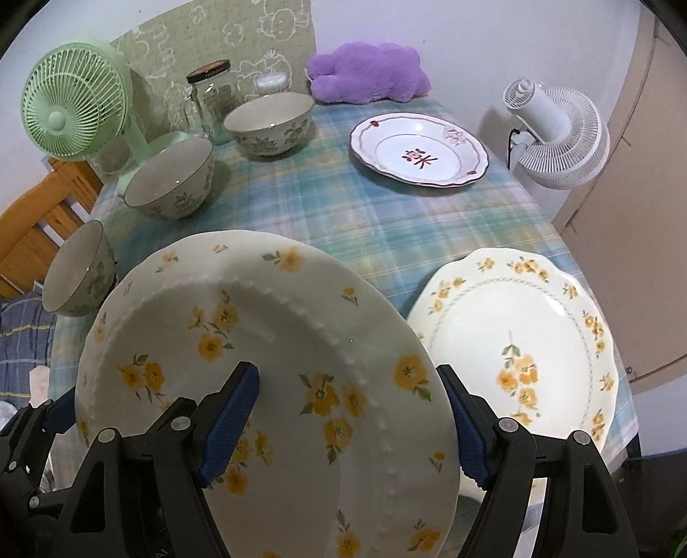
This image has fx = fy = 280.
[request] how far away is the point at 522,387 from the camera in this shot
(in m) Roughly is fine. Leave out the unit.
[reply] 0.18
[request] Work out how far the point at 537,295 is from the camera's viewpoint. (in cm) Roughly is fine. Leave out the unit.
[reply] 21
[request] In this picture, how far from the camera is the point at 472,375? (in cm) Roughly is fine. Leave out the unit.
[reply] 20
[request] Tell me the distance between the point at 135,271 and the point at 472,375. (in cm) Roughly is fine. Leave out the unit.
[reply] 24
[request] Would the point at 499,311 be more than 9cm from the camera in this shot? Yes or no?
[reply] yes
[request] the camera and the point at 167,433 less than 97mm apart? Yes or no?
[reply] yes
